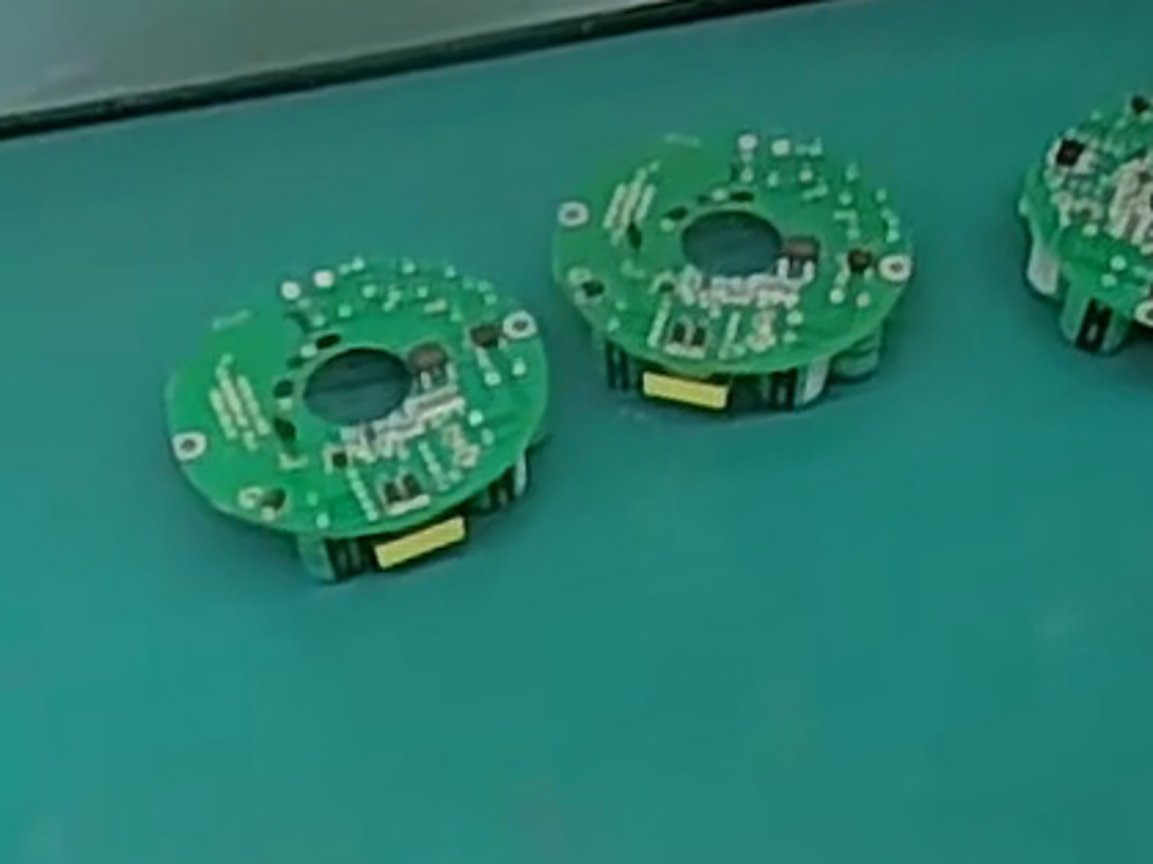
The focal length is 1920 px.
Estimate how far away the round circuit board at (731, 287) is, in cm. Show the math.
Edge pixels: (550, 269), (913, 269)
True size ≈ 6.9 cm
Apparent size = 913 − 550 = 363 px
Depth = focal length × true size ÷ apparent size = 1920 × 6.9 ÷ 363 = 36.5 cm
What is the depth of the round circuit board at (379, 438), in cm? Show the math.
Edge pixels: (164, 419), (545, 419)
True size ≈ 6.8 cm
Apparent size = 545 − 164 = 381 px
Depth = focal length × true size ÷ apparent size = 1920 × 6.8 ÷ 381 = 34.3 cm
